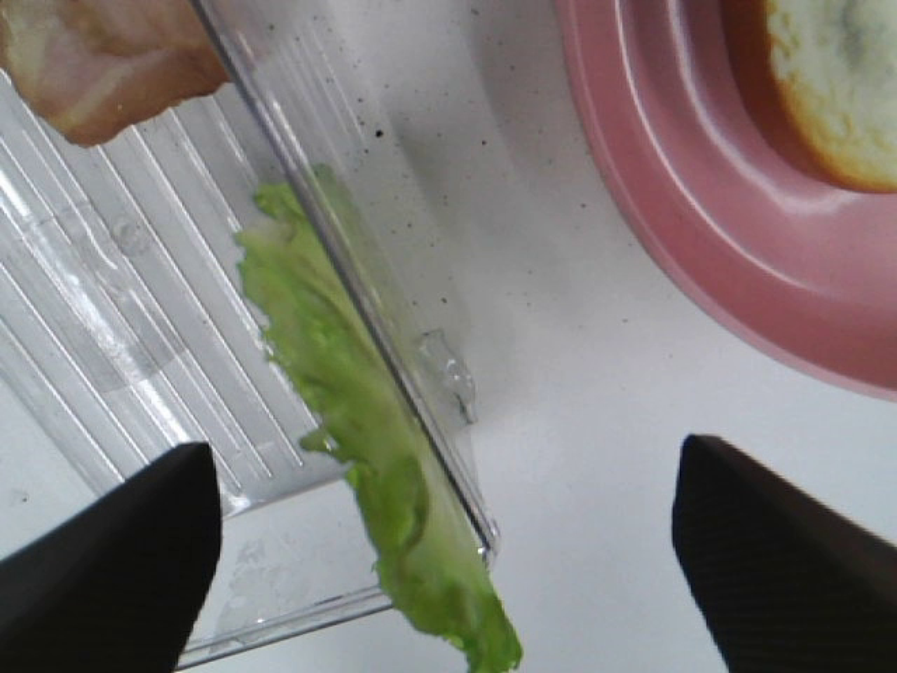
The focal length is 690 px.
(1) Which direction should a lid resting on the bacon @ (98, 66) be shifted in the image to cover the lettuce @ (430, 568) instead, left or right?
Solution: right
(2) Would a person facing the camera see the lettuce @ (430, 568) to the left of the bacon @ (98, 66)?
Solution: yes
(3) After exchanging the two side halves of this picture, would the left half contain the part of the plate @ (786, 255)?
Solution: yes
